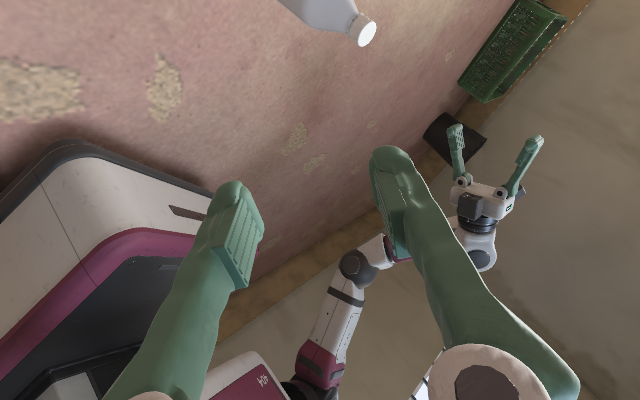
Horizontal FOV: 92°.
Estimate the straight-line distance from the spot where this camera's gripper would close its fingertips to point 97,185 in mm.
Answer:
383

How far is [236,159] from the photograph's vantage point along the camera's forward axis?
31.14 inches

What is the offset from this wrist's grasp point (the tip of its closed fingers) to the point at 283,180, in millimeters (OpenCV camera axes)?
(-121, -64, 915)

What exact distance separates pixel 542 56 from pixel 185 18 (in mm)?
1806

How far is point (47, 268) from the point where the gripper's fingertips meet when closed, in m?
0.406

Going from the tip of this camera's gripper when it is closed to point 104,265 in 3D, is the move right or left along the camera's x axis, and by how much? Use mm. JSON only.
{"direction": "left", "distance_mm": 250}

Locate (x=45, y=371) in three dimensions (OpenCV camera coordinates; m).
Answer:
(-0.385, 0.240, 0.434)

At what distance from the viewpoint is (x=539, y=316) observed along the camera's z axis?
2.043 metres

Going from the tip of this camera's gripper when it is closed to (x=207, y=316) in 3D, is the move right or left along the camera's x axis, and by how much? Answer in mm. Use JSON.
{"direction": "left", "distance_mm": 30}

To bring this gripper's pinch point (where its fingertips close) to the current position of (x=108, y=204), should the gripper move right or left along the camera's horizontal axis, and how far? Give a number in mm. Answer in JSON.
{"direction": "left", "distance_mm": 259}

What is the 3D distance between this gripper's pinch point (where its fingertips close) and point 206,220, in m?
0.045

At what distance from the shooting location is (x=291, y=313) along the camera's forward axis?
5.386 feet

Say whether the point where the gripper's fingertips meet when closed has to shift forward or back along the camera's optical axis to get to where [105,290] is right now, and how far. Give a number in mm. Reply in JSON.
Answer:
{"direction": "forward", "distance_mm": 259}

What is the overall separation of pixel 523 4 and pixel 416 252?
1600mm

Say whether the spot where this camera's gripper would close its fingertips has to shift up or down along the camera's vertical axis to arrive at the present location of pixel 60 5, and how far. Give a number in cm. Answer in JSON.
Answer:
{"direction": "up", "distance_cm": 22.2}

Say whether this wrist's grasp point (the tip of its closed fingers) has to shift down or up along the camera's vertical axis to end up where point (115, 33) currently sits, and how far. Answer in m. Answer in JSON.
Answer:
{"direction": "up", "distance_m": 0.220}

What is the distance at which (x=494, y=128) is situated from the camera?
1.848 m

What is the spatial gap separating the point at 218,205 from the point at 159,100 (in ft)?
1.628

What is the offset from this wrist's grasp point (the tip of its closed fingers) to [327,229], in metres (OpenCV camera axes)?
(0.050, 0.187, 1.801)

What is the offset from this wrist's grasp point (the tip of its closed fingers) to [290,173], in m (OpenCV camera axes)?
(-0.097, -0.088, 0.912)
